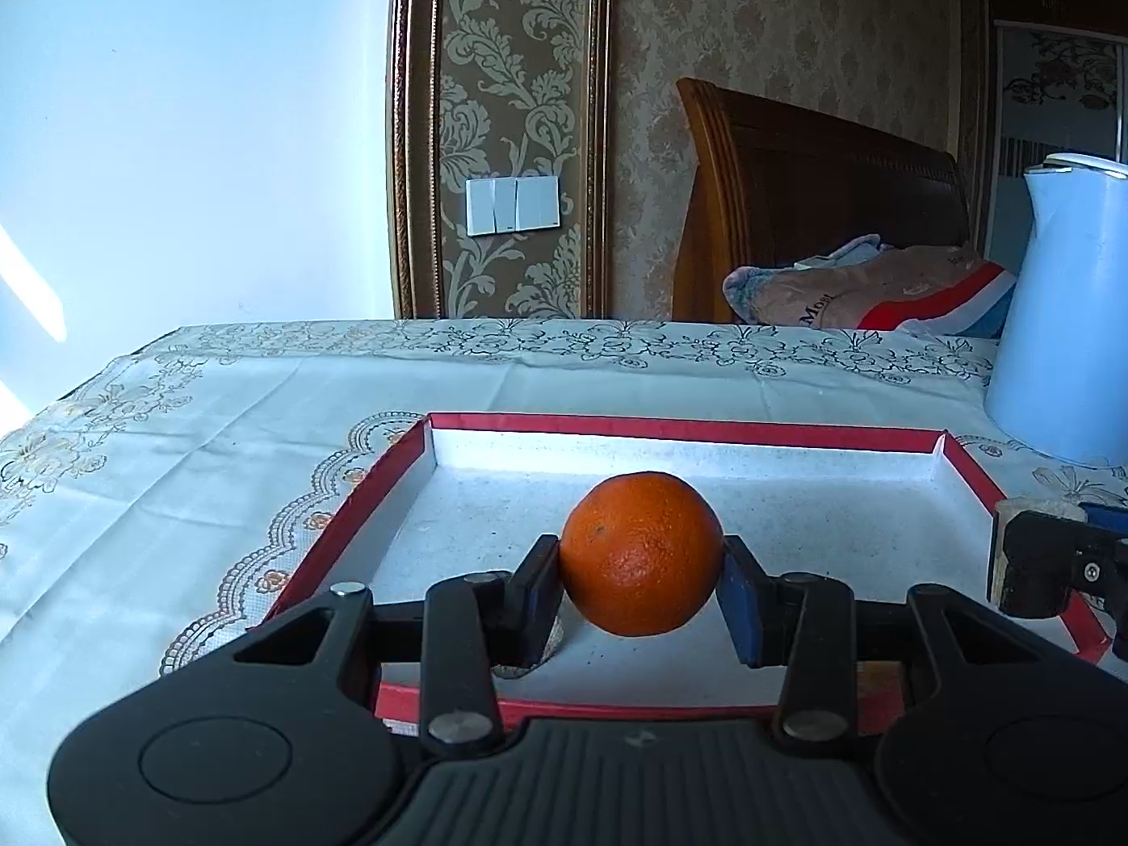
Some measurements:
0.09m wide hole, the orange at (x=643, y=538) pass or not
yep

